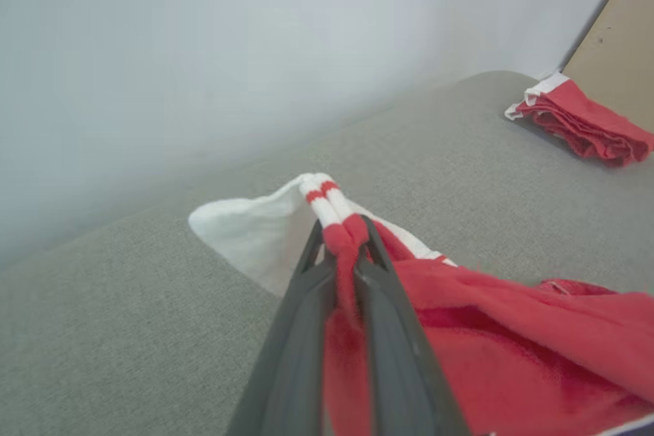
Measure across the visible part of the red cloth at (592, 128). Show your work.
Physical span ~ 13.4 cm
Endpoints: (539, 94), (641, 160)
Apparent span = sqrt((641 - 539)**2 + (160 - 94)**2) = 121 px
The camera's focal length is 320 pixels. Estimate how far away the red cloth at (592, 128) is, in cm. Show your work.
Distance from the camera = focal length * physical span / apparent span = 320 * 13.4 / 121 = 35.4 cm
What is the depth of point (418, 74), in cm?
62.7
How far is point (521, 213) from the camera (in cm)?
30.6
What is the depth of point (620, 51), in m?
0.99
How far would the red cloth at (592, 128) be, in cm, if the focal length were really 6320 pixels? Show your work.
Distance from the camera = focal length * physical span / apparent span = 6320 * 13.4 / 121 = 699.9 cm
